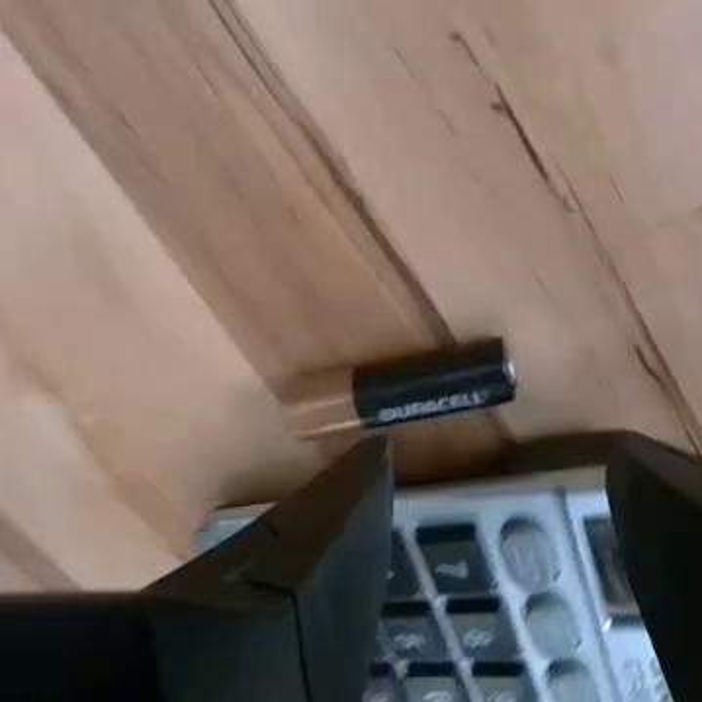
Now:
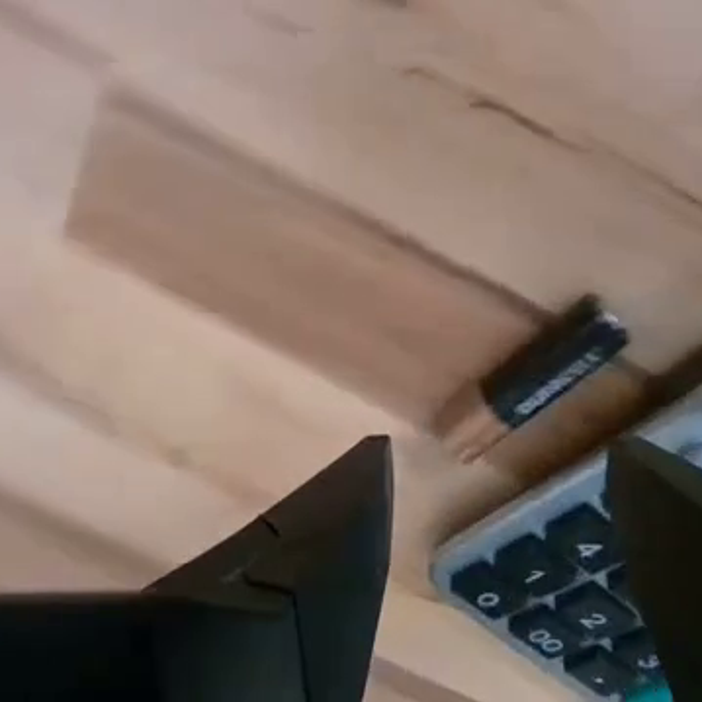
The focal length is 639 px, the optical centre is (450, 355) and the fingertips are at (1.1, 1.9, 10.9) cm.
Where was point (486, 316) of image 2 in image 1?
[392, 308]
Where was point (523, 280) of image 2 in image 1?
[442, 291]
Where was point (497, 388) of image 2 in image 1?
[369, 383]
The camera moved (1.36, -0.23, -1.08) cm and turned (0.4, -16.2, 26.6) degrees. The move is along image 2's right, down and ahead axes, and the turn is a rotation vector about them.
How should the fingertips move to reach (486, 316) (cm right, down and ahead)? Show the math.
In image 1: (392, 308)
Lens distortion: small
Corrected for the turn = (392, 308) rotated by (-0.4, 16.2, -26.6) degrees = (554, 301)
Disparity in x = 554 - 486 = 68 px
Pixels from centre = 554 - 450 = 104 px
Depth = (focal length * move right - pixels from centre * move ahead) / disparity = (639 * 1.36 - 104 * (-1.08)) / 68 = (869.04 - (-112.32)) / 68 = 981.36 / 68 = 14.4 cm
Right of the camera = (x - centre x) * depth / focal length = (486 - 450) * 14.4 / 639 = 0.8 cm
Down from the camera = (y - centre y) * depth / focal length = (316 - 355) * 14.4 / 639 = -0.9 cm
From the fingertips = (right, down, depth) - fingertips = (0.8, -0.9, 14.4) - (1.1, 1.9, 10.9) = (-0.3, -2.8, 3.5) cm
Between the fingers? no
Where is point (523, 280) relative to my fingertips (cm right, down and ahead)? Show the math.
In image 1: (442, 291)
Lens distortion: small
Corrected for the turn = (442, 291) rotated by (-0.4, 16.2, -26.6) degrees = (592, 262)
Disparity in x = 592 - 523 = 69 px
Pixels from centre = 592 - 450 = 142 px
Depth = (focal length * move right - pixels from centre * move ahead) / disparity = (639 * 1.36 - 142 * (-1.08)) / 69 = (869.04 - (-153.36)) / 69 = 1022.4 / 69 = 14.8 cm
Right of the camera = (x - centre x) * depth / focal length = (523 - 450) * 14.8 / 639 = 1.7 cm
Down from the camera = (y - centre y) * depth / focal length = (280 - 355) * 14.8 / 639 = -1.7 cm
From the fingertips = (right, down, depth) - fingertips = (1.7, -1.7, 14.8) - (1.1, 1.9, 10.9) = (0.6, -3.6, 3.9) cm
Between the fingers? no
